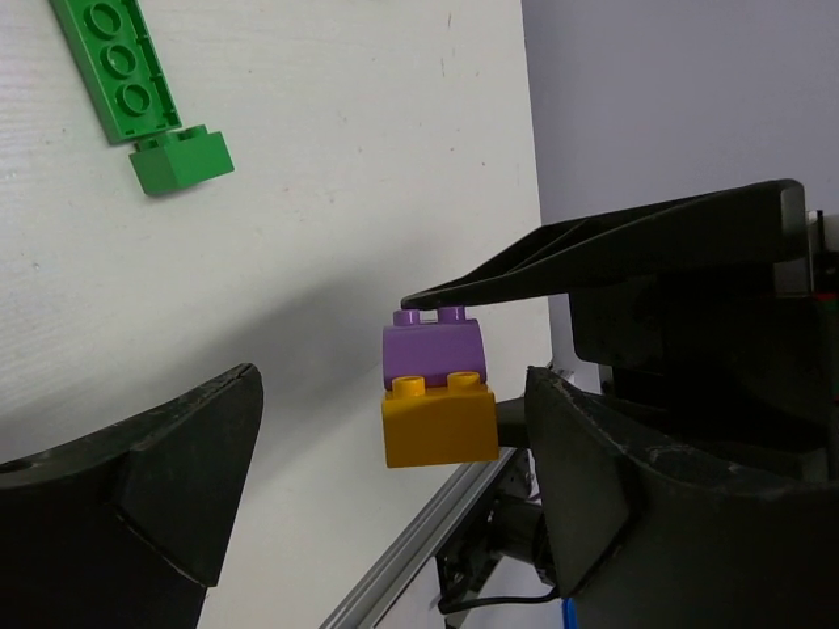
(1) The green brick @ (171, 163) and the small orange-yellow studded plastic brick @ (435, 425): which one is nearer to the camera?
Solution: In the depth comparison of the green brick @ (171, 163) and the small orange-yellow studded plastic brick @ (435, 425), the closer one is the small orange-yellow studded plastic brick.
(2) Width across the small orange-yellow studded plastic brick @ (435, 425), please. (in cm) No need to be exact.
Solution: The physical width of the small orange-yellow studded plastic brick @ (435, 425) comes out to 2 centimetres.
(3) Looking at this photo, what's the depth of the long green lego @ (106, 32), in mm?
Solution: The z-distance from the camera to the long green lego @ (106, 32) is 217 millimetres.
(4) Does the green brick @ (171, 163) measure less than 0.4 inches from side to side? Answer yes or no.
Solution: No
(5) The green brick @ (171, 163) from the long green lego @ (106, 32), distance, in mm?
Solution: The green brick @ (171, 163) and the long green lego @ (106, 32) sit about 60 millimetres from each other.
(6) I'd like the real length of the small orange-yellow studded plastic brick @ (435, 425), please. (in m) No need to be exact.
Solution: The length of the small orange-yellow studded plastic brick @ (435, 425) is about 0.03 metres.
